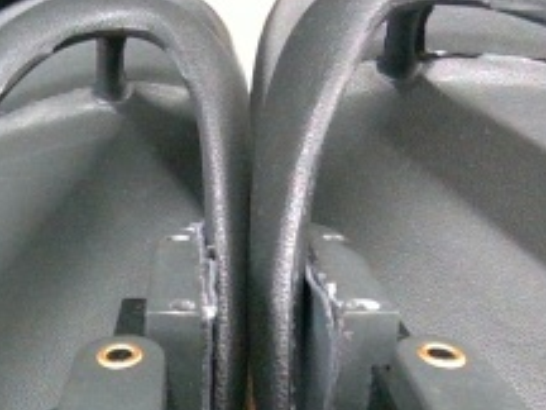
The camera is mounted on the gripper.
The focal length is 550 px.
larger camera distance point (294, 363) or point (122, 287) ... point (122, 287)
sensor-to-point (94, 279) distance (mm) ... 168
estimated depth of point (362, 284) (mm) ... 88
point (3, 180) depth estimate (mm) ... 190
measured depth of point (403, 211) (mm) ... 170
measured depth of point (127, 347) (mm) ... 75
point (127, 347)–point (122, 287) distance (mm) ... 93
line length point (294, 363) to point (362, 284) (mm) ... 18
